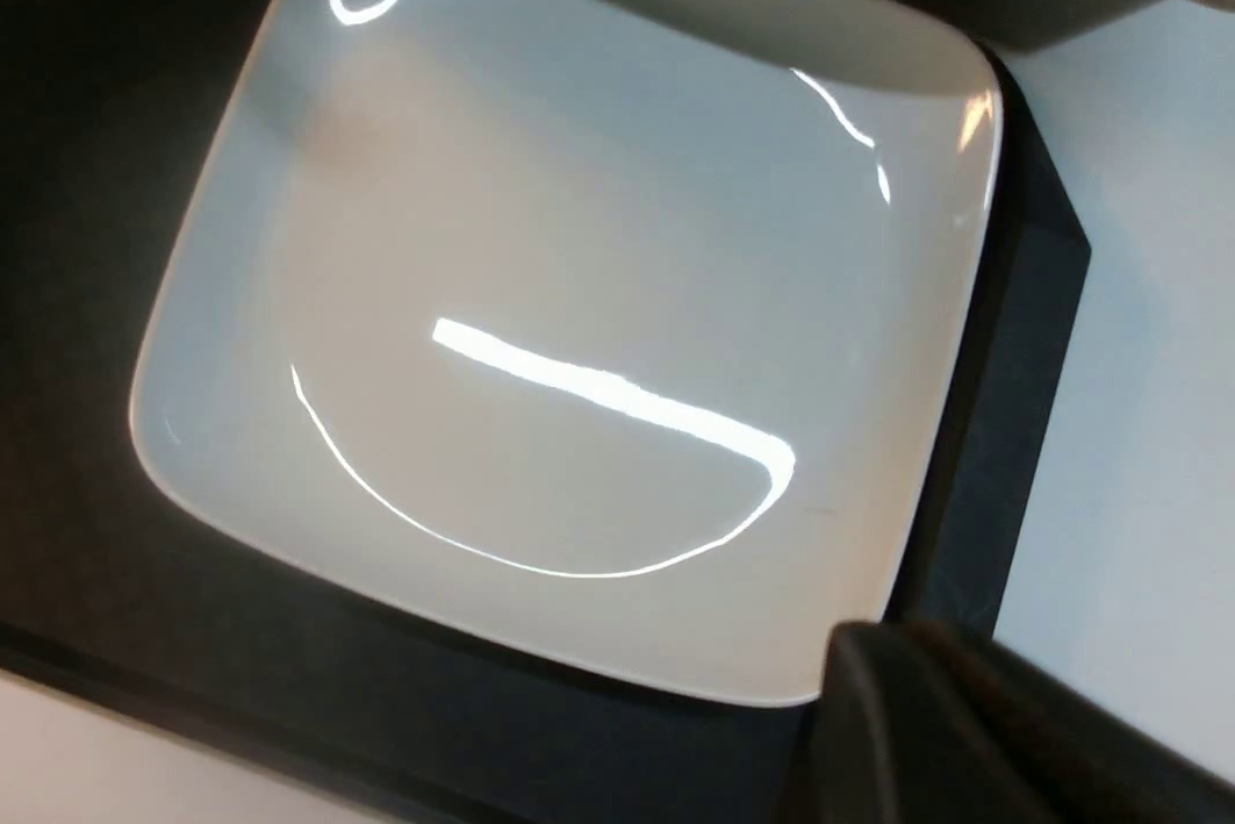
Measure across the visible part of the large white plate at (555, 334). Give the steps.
Actual span ≈ 24.9 cm
Edges: (198, 187), (944, 391)
Span in pixels = sqrt((944 - 198)^2 + (391 - 187)^2) = 773 px
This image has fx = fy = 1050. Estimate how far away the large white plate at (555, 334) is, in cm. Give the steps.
Distance = focal length * actual span / span in pixels = 1050 * 24.9 / 773 = 33.8 cm
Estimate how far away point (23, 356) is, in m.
0.333
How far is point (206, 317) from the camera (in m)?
0.331
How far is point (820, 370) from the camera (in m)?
0.347
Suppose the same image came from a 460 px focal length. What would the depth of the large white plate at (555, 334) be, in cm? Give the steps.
Distance = focal length * actual span / span in pixels = 460 * 24.9 / 773 = 14.8 cm
